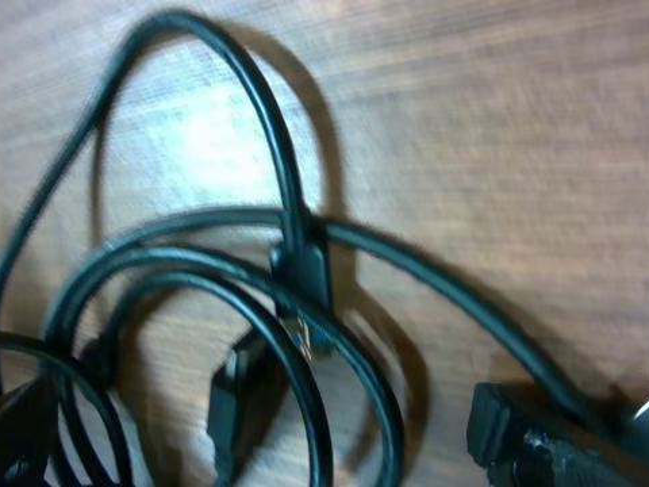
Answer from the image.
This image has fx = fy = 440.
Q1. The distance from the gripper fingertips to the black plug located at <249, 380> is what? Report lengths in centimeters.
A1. approx. 2.3 cm

